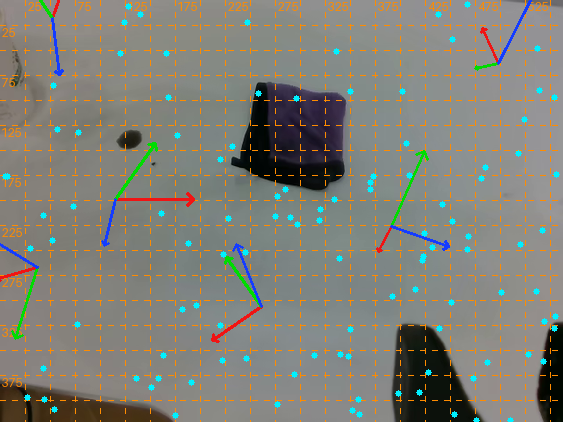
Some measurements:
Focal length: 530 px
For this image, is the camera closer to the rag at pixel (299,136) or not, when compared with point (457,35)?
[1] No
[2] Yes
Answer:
[2] Yes
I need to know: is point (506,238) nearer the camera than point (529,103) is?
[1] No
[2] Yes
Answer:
[2] Yes
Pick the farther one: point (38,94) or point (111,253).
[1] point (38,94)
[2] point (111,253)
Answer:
[1] point (38,94)
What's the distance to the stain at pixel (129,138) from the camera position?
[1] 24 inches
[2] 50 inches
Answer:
[1] 24 inches
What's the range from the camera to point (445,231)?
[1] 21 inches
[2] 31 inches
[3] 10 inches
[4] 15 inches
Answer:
[1] 21 inches
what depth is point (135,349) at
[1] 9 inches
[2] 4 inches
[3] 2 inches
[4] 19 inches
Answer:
[4] 19 inches
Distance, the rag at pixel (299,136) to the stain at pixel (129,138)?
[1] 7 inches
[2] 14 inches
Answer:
[1] 7 inches
